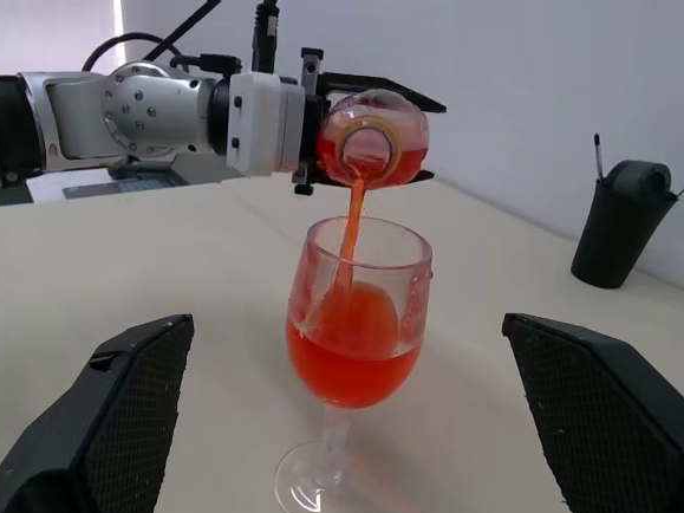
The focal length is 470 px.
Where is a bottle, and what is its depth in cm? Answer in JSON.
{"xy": [373, 132], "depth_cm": 24.1}
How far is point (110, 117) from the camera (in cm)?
30.1
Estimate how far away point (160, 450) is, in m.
0.082
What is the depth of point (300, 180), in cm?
29.0
